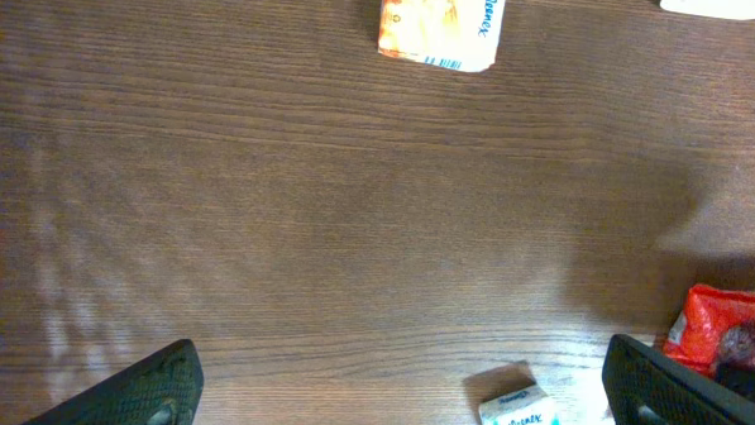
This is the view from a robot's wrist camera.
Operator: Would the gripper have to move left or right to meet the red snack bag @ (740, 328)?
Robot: Right
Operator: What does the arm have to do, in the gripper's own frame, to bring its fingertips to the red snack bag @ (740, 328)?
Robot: 24.6 centimeters to the right; 13.4 centimeters down; 16.1 centimeters forward
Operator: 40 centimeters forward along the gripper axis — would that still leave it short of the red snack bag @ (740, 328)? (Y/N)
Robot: N
